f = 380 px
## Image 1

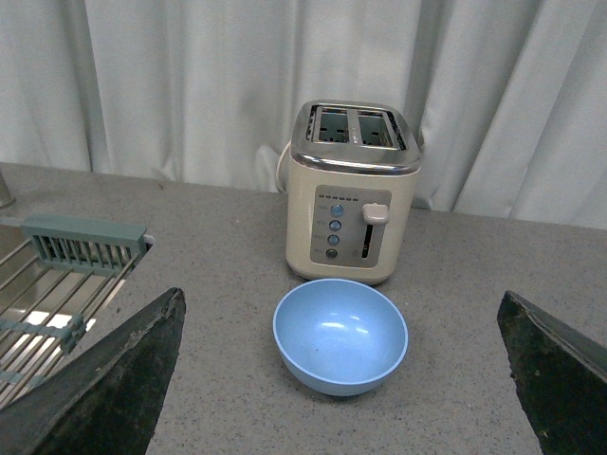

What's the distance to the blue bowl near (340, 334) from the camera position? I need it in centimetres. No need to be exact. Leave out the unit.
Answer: 43
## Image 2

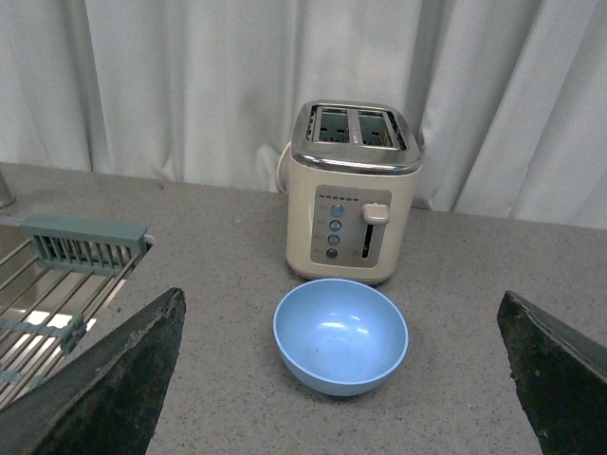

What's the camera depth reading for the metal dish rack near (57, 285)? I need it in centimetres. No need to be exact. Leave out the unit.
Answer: 55
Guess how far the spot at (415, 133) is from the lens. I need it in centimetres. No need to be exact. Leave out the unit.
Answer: 62
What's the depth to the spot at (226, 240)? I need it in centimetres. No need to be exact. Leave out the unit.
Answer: 58
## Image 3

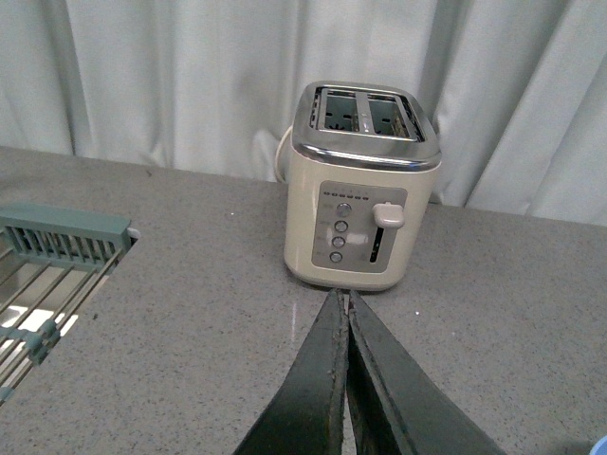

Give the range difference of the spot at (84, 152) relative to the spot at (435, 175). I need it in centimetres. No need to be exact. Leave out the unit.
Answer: 31
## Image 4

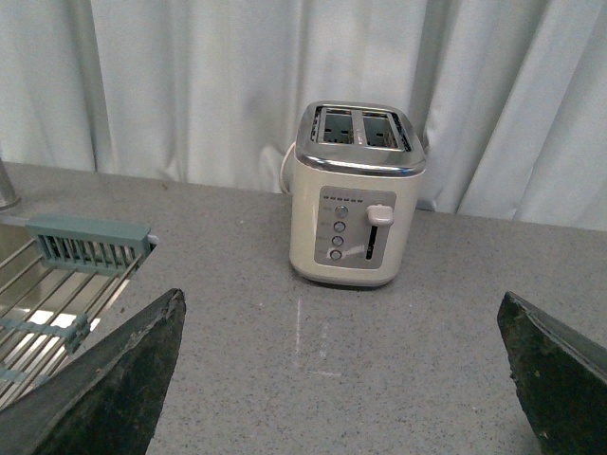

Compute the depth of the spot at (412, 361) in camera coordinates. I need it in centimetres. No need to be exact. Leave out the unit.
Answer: 41
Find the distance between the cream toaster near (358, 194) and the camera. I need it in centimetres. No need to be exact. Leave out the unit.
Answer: 41
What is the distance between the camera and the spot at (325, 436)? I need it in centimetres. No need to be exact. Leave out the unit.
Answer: 34
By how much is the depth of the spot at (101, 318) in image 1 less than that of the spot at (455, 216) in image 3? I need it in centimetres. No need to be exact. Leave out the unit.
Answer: 18
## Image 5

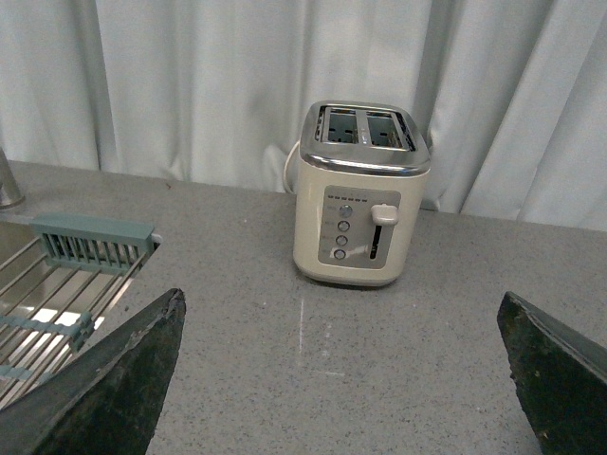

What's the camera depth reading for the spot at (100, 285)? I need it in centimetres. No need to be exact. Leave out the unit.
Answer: 57
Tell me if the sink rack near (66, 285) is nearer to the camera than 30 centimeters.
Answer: no
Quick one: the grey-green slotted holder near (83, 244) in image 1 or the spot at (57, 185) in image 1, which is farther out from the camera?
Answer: spot at (57, 185) in image 1
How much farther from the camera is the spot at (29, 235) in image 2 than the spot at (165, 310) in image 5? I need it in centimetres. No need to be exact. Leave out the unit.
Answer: 50
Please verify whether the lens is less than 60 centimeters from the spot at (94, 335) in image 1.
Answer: yes
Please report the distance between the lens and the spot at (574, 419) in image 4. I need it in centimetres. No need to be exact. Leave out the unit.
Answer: 7
